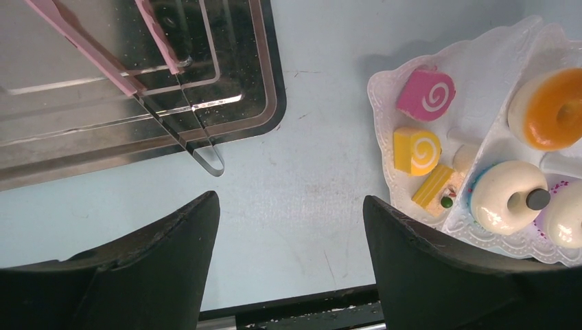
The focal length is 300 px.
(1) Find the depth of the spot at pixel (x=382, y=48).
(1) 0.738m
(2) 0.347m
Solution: (2) 0.347m
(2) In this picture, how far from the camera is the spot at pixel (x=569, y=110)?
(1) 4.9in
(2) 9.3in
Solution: (2) 9.3in
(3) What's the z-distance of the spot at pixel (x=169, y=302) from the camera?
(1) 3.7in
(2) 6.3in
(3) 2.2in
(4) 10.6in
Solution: (1) 3.7in
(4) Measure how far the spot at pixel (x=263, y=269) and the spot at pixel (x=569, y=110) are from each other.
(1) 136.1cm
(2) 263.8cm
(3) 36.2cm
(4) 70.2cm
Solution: (3) 36.2cm
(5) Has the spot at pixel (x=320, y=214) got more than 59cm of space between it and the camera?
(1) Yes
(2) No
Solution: (2) No
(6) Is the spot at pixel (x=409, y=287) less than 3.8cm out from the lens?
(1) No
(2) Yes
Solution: (1) No
